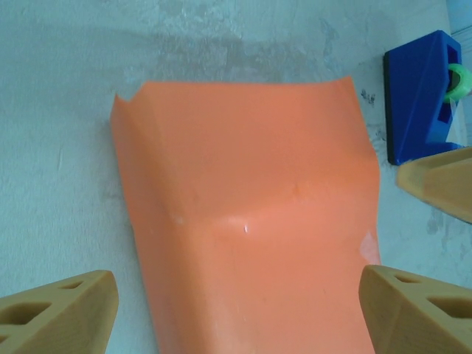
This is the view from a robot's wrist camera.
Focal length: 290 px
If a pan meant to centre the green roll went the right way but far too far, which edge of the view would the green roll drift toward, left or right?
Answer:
left
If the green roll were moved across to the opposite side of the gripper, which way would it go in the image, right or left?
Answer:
left
